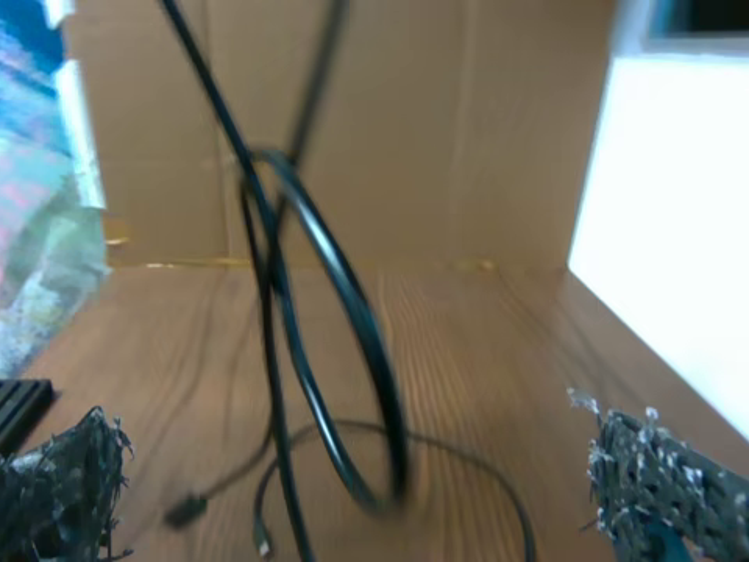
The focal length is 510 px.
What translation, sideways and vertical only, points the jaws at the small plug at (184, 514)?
Getting the TCP in line with the small plug at (184, 514) takes 13.7 centimetres left and 28.9 centimetres down.
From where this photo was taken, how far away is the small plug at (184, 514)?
The camera sees the small plug at (184, 514) at a depth of 42.8 centimetres.
